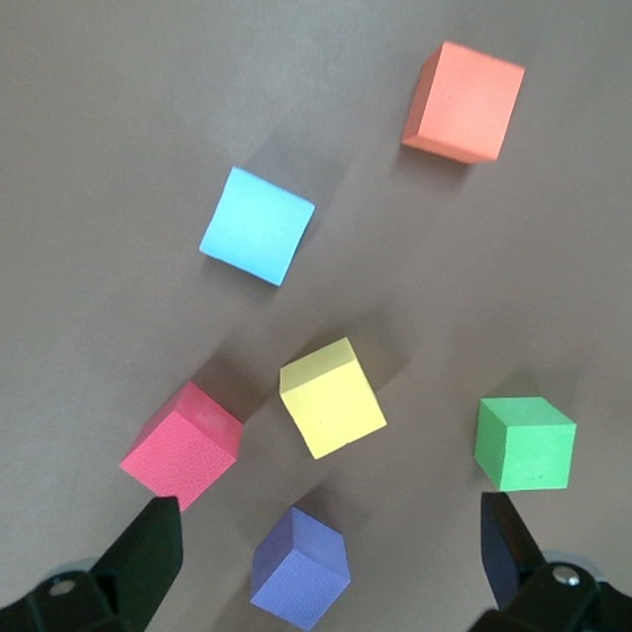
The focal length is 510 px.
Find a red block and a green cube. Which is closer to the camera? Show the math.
Red block: pixel (184, 448), depth: about 37.1 cm
Green cube: pixel (524, 435), depth: about 41.4 cm
Depths: 37.1 < 41.4
Closer to the camera: red block
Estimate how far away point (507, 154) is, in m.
0.42
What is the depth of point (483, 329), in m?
0.45
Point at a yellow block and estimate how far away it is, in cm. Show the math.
Pixel: (328, 395)
Edge pixels: (309, 356), (349, 441)
Size in pixels = sqrt((349 - 309)^2 + (441 - 356)^2) = 94 px
Physical size: about 7.6 cm
Depth = focal length * physical size / size in pixels = 510 * 7.6 / 94 = 41.2 cm
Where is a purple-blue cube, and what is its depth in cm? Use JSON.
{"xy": [302, 573], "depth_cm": 41.3}
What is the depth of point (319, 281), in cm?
41.8
